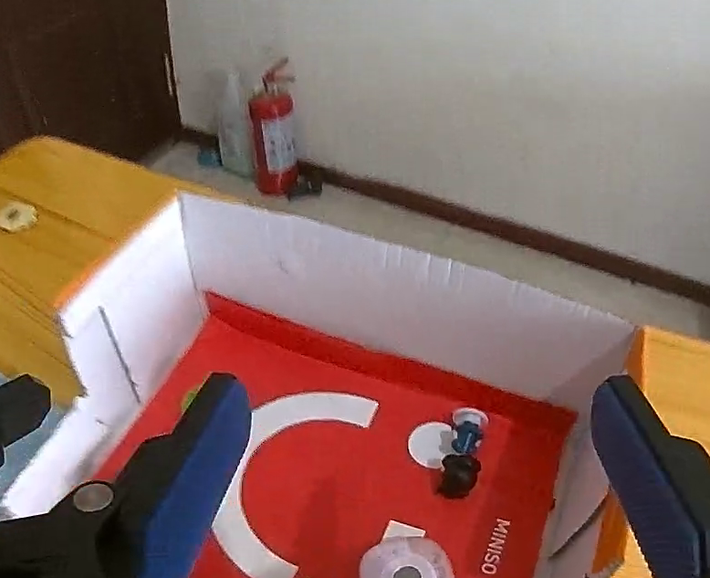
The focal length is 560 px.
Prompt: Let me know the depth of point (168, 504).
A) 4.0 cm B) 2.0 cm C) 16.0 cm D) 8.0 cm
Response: D

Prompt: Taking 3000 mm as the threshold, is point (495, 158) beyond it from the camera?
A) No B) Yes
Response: A

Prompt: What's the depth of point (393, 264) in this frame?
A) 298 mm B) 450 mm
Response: A

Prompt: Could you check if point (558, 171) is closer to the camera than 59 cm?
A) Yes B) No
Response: B

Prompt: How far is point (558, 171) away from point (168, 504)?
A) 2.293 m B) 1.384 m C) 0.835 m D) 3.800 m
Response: B

